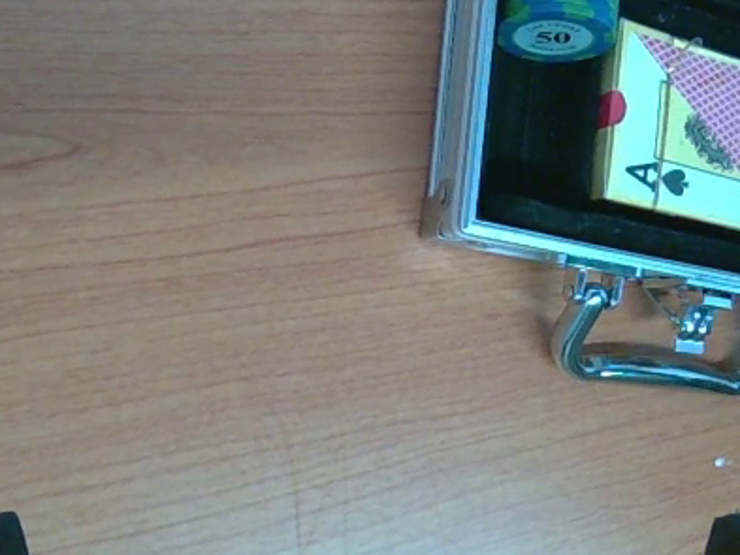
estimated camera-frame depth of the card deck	27 cm
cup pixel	Not in frame
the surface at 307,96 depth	24 cm
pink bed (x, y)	No pink bed visible
